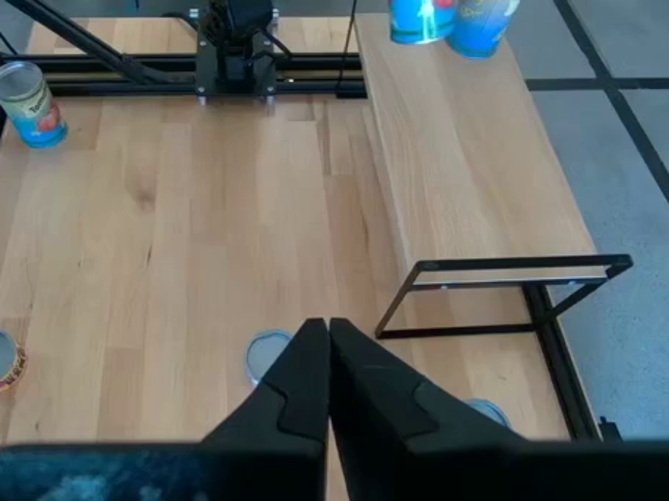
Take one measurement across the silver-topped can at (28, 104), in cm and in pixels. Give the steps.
Actual size ≈ 6.2 cm
Endpoints: (8, 115), (49, 94)
Size in the image = √((49 - 8)² + (115 - 94)²) = 46 px
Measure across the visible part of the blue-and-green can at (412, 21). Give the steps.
Actual size ≈ 6.6 cm
Endpoints: (390, 21), (453, 21)
Size in the image = 453 - 390 = 63 px
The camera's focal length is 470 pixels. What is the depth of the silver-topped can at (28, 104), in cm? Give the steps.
Distance = focal length · actual size / size in the image = 470 · 6.2 / 46 = 63.3 cm
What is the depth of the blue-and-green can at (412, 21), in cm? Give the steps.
Distance = focal length · actual size / size in the image = 470 · 6.6 / 63 = 49.2 cm
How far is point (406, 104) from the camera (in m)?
0.56
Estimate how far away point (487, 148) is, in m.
0.53
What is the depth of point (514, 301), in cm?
60.4
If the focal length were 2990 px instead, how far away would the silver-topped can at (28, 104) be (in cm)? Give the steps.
Distance = focal length · actual size / size in the image = 2990 · 6.2 / 46 = 403.0 cm
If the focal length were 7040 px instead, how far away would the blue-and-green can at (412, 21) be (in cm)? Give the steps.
Distance = focal length · actual size / size in the image = 7040 · 6.6 / 63 = 737.5 cm
